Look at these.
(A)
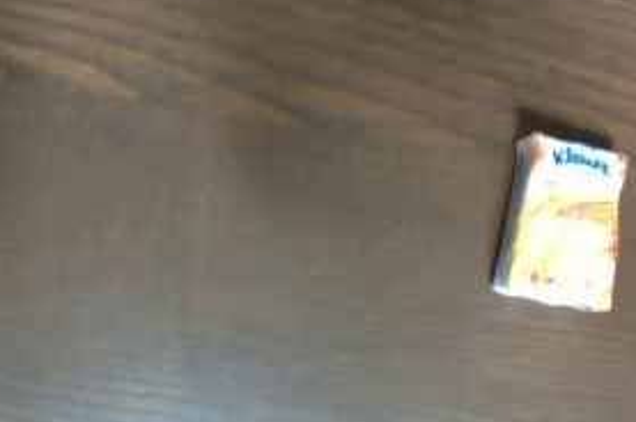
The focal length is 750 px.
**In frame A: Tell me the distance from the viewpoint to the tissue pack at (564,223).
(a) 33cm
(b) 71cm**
(a)

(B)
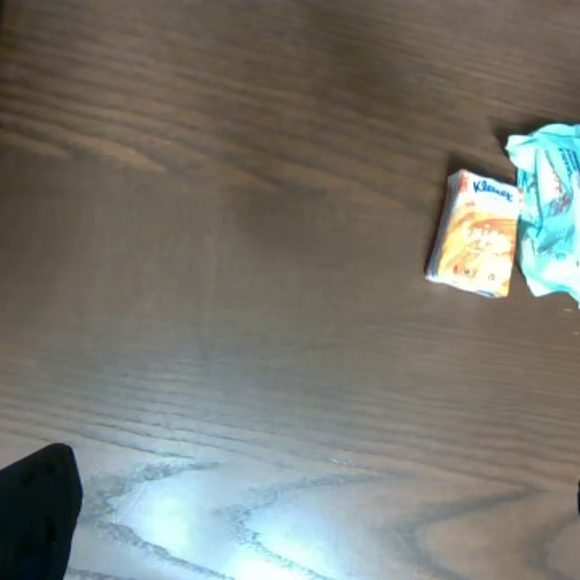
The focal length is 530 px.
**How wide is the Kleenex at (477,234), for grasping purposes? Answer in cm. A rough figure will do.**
5cm

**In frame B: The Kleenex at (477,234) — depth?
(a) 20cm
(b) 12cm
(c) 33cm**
(c)

